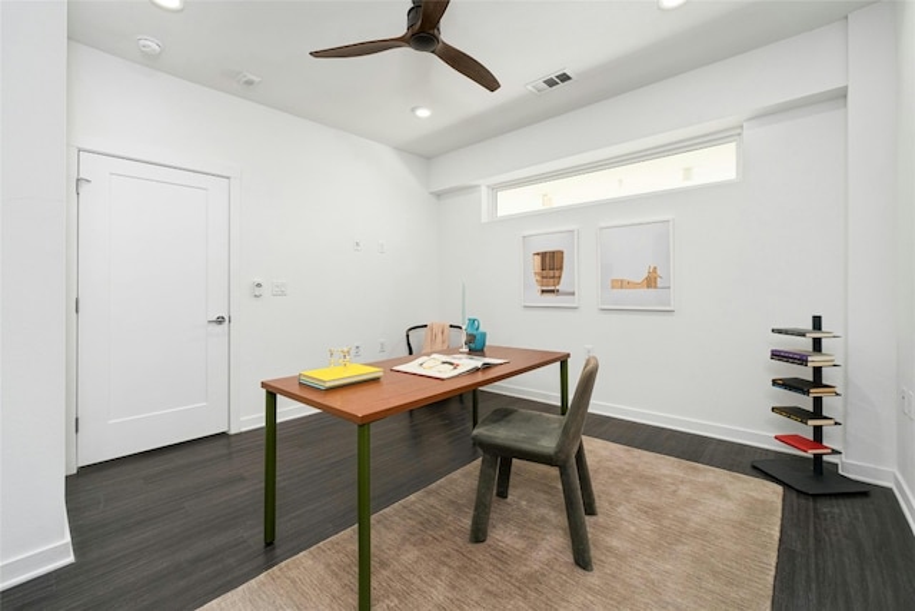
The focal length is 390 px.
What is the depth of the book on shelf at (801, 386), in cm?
230.1
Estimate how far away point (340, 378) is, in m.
1.682
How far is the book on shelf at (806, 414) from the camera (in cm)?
231.9
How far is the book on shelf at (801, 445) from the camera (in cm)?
231.4
